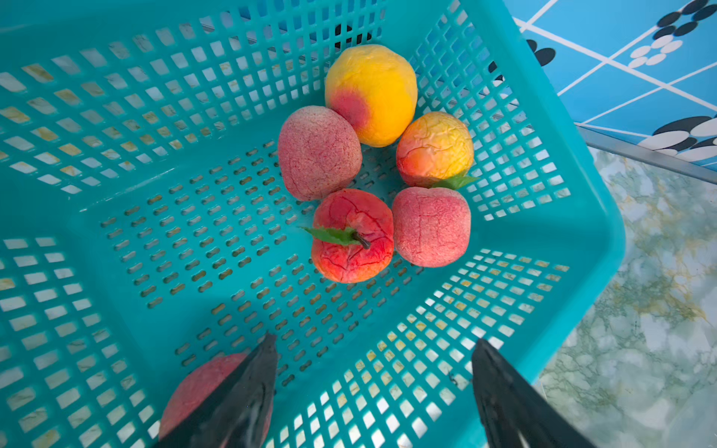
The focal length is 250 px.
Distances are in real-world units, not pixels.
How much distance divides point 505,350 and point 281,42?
9.54 inches

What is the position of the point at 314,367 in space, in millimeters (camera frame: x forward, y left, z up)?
(202, 44, -118)

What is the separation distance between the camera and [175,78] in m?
0.15

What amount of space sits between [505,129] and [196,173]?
0.27 metres

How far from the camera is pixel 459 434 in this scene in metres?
0.13

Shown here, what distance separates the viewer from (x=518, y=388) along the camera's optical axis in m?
0.07

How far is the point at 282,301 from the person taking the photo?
20.6 cm

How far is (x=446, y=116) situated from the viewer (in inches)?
8.26

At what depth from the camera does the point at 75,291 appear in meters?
0.17

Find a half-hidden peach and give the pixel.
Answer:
(202,387)

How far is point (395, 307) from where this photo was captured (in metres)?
0.23

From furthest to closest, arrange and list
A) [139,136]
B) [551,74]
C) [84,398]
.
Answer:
[551,74] > [139,136] > [84,398]

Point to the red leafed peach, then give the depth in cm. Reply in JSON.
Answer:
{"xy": [350, 236], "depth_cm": 17.3}

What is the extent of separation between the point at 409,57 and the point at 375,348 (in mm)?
250

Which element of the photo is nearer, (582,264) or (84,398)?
(84,398)

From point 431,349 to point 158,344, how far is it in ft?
0.64

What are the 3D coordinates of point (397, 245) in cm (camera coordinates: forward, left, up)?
(20.2, -2.3, -2.6)

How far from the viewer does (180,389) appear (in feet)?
0.51
